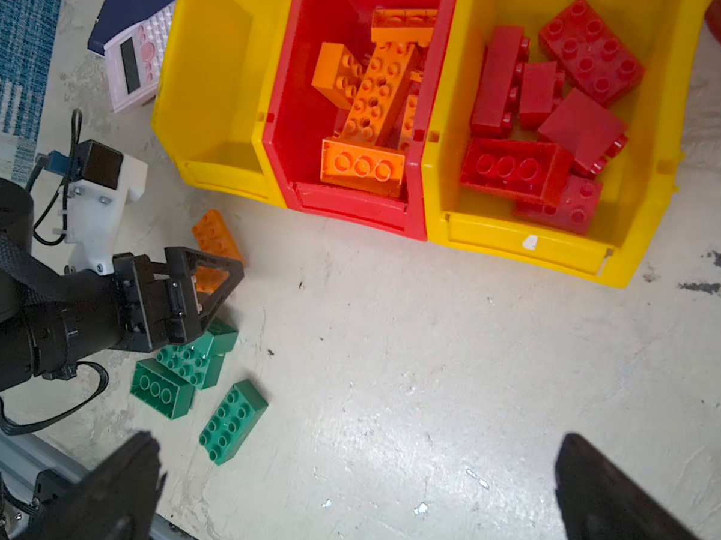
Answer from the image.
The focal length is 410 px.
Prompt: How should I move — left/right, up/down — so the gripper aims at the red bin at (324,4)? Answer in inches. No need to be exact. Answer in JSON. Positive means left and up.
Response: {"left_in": 1, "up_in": 4}

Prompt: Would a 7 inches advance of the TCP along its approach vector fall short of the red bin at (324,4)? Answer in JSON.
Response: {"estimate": true}

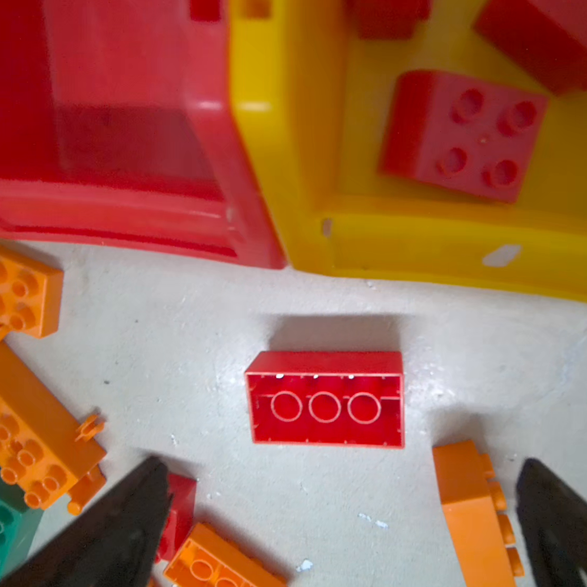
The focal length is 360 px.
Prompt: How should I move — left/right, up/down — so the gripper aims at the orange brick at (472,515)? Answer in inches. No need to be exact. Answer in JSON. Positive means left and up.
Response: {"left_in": -2, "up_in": -2}

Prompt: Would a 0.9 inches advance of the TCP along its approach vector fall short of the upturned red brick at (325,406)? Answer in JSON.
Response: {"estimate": true}

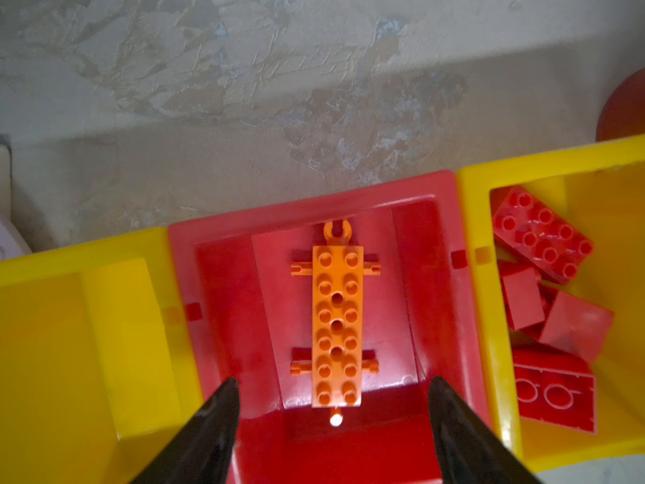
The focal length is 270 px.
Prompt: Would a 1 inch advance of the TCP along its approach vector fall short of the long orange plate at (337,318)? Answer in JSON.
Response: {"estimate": true}

